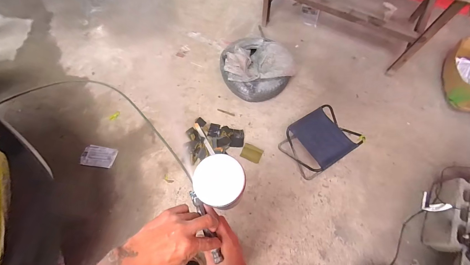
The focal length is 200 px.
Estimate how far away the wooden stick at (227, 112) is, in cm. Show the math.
Endpoints: (217, 109), (235, 115)
Actual size ≈ 14.7 cm
Size in pixels = √((235 - 217)² + (115 - 109)²) = 19 px
Distance = focal length · actual size / size in pixels = 200 · 14.7 / 19 = 154.7 cm
